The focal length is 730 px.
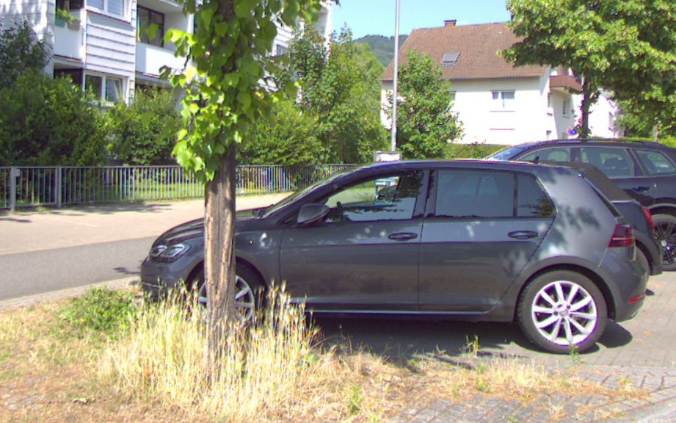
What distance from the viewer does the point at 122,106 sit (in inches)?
156

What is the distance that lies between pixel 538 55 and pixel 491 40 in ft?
158

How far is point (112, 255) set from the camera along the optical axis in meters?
8.95

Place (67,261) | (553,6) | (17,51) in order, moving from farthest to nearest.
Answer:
(17,51), (553,6), (67,261)

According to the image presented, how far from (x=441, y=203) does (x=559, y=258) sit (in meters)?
0.93

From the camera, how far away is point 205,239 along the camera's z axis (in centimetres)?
603

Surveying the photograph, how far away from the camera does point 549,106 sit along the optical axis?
187ft

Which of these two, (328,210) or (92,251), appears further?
(92,251)

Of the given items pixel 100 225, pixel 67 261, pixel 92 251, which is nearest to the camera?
pixel 67 261

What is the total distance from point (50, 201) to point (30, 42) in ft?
14.0

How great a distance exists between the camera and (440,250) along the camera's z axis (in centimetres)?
601

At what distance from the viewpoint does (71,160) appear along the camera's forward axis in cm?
1415

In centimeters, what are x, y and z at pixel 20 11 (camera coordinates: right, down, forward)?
(-844, -513, 1808)

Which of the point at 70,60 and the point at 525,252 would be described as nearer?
the point at 525,252

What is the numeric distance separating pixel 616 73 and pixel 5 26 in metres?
14.6

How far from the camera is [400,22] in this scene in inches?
794

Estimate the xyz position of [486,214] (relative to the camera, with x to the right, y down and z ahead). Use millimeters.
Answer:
(1138, 3, 6119)

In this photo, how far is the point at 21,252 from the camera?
8.62 metres

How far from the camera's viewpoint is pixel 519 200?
20.1 ft

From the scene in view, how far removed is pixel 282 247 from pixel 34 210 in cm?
861

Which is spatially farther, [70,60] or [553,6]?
[70,60]

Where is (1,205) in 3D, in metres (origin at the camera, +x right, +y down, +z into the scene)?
(-6.11, -0.05, 12.53)

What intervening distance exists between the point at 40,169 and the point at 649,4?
11.3 meters
